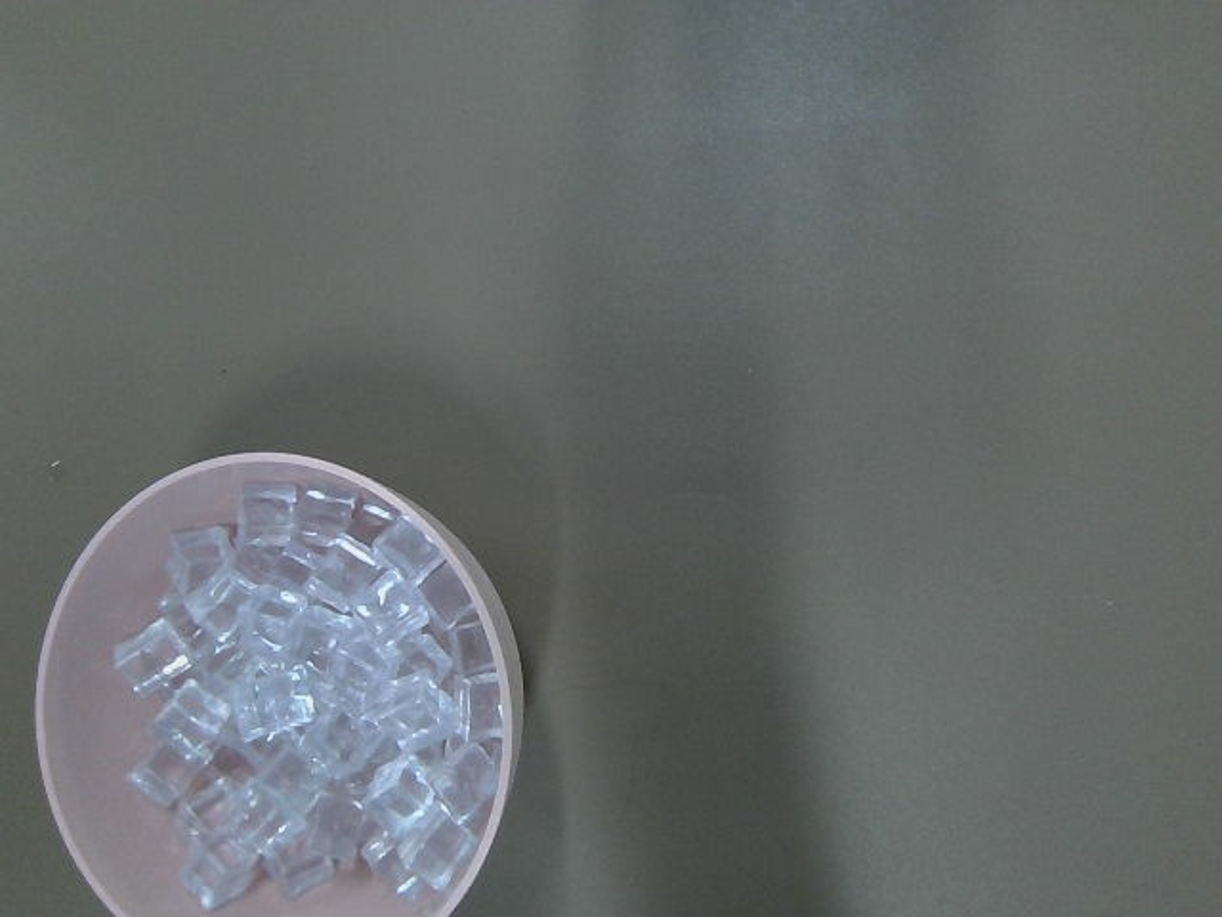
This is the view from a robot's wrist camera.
1. Does the ice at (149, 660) measure under 50 mm across? Yes or no?
Yes
2. The bowl at (121, 839) is the goal: which vertical direction on screen gets the ice there?
Down
